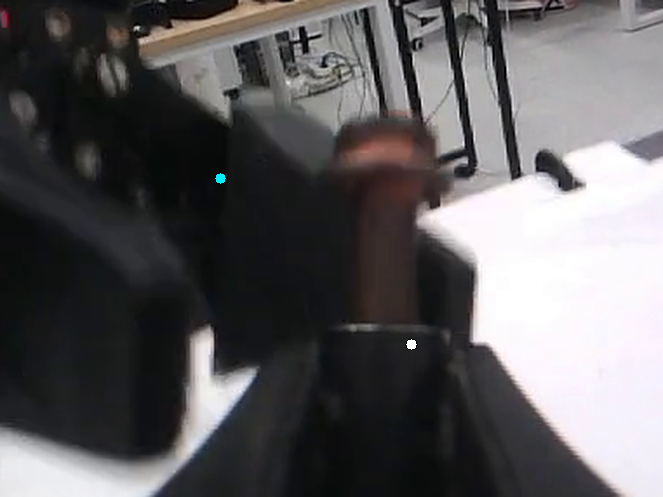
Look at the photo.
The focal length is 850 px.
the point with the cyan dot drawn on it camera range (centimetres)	19
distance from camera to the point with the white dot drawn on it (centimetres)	11
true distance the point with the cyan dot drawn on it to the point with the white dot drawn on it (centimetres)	10
